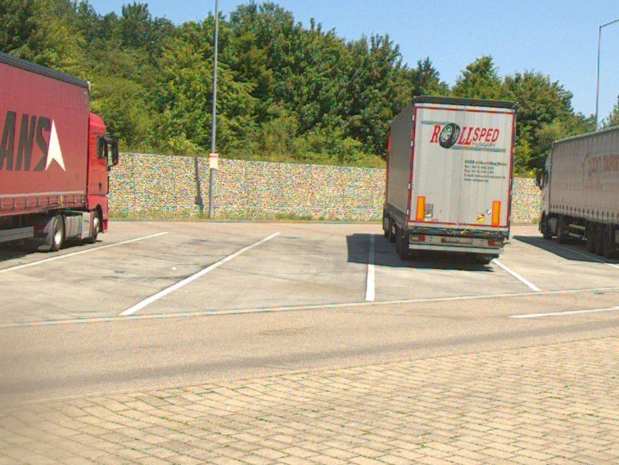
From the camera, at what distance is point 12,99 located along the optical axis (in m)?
22.7

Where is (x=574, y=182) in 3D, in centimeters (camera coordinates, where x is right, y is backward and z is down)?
(981, -3981, -175)

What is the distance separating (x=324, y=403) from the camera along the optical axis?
789cm

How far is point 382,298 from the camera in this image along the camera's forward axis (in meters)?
19.5

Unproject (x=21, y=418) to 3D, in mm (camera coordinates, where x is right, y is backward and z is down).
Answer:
(-1825, -7109, 1125)

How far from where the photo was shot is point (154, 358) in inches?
430

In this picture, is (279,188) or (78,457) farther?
(279,188)

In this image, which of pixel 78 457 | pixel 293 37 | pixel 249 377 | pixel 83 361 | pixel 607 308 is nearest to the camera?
pixel 78 457

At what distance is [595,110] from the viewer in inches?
2670

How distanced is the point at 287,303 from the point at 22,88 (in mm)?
8682

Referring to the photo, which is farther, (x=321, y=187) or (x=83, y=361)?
(x=321, y=187)

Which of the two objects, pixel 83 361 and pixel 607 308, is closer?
pixel 83 361

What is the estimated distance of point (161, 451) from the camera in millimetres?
6370

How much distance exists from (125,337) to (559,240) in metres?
32.2

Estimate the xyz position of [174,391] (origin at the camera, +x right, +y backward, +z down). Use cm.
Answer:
(-98, -811, 111)

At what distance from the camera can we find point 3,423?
6993 millimetres

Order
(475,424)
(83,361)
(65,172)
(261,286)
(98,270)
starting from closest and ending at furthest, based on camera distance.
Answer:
(475,424)
(83,361)
(261,286)
(98,270)
(65,172)

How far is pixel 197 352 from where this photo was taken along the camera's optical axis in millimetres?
11512

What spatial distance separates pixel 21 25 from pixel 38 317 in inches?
1306

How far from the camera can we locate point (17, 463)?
19.7ft

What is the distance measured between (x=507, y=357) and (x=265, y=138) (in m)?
44.5

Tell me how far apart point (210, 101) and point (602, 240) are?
2332 cm

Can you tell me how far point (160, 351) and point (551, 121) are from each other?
62.4m
